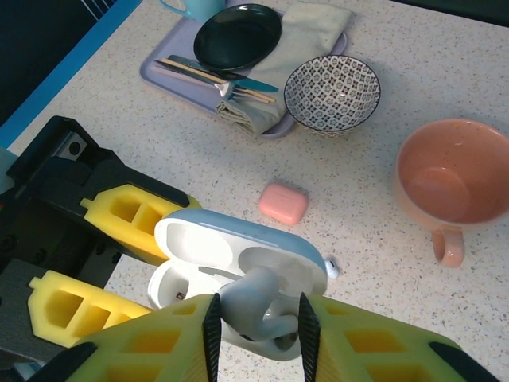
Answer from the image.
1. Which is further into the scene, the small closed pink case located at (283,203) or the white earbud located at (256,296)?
the small closed pink case
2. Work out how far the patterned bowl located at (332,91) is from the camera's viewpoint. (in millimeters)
roughly 436 mm
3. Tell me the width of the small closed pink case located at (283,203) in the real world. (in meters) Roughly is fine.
roughly 0.06 m
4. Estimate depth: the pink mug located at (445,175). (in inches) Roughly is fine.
roughly 15 in
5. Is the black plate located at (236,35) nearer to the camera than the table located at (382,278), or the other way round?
the table
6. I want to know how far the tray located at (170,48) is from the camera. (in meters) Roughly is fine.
roughly 0.56 m
